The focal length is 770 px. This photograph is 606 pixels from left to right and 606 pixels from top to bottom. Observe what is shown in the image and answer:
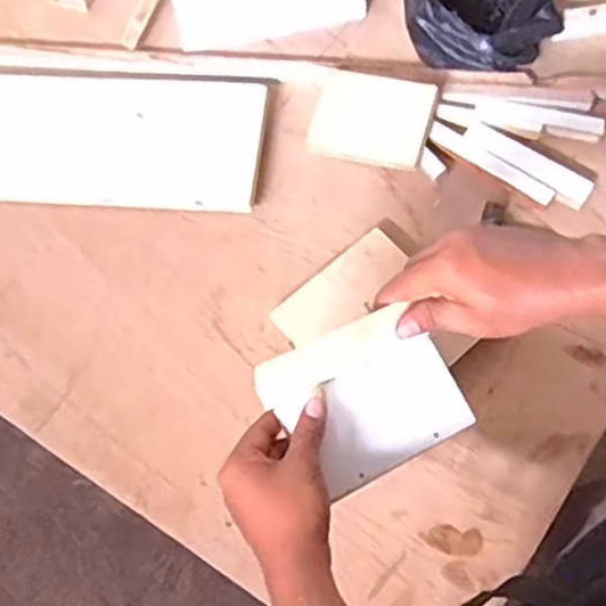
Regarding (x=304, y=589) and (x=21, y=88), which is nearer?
(x=304, y=589)

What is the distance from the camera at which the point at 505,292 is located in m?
0.501

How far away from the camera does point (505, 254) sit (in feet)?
1.650

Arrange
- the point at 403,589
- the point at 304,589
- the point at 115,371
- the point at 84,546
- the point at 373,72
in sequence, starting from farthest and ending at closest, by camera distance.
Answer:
1. the point at 84,546
2. the point at 373,72
3. the point at 115,371
4. the point at 403,589
5. the point at 304,589

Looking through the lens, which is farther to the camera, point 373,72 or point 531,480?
point 373,72

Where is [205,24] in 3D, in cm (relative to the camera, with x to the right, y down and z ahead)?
(-10.8, -31.5, 93.1)

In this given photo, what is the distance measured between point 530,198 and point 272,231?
0.894 ft

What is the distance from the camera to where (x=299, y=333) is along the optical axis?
2.571ft

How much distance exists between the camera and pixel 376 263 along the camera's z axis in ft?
2.578

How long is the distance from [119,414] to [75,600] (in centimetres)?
74.6

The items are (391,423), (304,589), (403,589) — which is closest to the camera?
(304,589)

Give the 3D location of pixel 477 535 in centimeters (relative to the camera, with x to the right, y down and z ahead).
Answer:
(16.2, 21.7, 69.2)

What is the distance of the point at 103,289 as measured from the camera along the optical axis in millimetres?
825

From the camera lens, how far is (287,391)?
23.94 inches

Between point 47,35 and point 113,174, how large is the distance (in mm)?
213

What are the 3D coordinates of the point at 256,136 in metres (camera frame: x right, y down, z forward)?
(-0.046, -0.174, 0.845)

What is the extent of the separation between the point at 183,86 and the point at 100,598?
3.016 ft

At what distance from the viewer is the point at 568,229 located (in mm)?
793

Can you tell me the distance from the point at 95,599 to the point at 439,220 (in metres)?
0.961

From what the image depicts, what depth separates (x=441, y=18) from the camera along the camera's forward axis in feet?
2.772

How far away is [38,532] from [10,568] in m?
0.074

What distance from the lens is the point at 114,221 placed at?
845mm

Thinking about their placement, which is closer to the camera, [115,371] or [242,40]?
[115,371]
